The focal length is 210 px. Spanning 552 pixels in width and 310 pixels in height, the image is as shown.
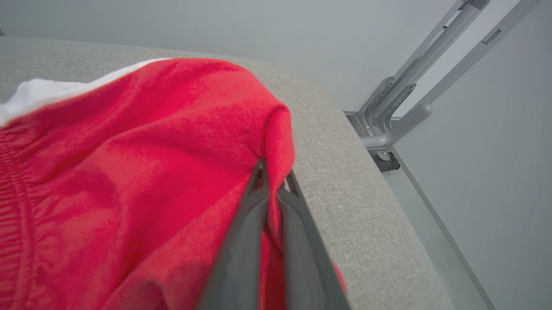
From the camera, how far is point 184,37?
1.458 ft

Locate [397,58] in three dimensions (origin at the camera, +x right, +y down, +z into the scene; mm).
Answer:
(377, -284, 626)

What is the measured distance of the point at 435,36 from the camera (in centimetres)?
57.6

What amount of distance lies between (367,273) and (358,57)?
1.984ft

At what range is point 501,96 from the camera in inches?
16.38

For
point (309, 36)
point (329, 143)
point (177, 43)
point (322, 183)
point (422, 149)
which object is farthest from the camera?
point (422, 149)

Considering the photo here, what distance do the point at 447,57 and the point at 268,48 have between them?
51.0 cm

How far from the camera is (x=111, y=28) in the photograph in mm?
394

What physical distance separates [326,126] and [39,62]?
0.247 meters

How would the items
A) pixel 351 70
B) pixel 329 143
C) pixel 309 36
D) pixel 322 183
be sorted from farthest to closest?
1. pixel 351 70
2. pixel 309 36
3. pixel 329 143
4. pixel 322 183

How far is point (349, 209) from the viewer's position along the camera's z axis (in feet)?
0.522

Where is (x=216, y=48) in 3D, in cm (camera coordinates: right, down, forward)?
(-13.1, -23.8, 48.0)

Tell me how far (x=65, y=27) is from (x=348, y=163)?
54.8 centimetres

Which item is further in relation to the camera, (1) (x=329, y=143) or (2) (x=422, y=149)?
(2) (x=422, y=149)

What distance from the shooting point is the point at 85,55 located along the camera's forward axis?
17.4cm

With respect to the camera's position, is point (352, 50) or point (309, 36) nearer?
point (309, 36)

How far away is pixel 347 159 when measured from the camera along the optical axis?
193 millimetres

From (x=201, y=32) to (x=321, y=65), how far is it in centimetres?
31.9

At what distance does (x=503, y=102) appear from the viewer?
1.348ft

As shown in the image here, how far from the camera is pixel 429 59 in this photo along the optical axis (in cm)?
59.5

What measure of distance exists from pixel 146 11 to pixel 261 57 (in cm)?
25.1

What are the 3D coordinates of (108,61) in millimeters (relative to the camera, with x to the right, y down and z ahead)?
(-143, -78, 177)

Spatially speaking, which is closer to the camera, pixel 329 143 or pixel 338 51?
pixel 329 143
